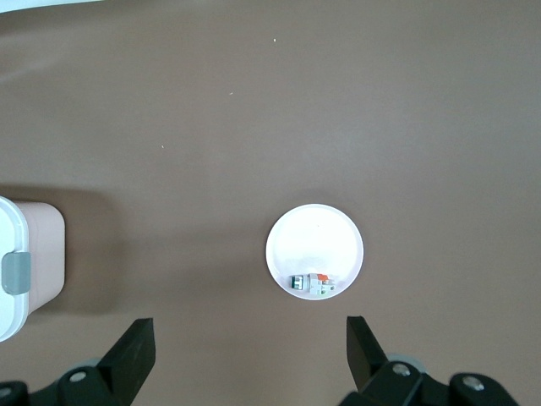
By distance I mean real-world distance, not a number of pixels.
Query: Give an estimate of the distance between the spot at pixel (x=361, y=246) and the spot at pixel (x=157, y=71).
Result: About 515 millimeters.
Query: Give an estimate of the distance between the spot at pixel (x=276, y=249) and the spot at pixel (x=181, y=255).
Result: About 190 millimeters.
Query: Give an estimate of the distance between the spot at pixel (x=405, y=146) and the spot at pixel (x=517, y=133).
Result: About 210 millimeters.
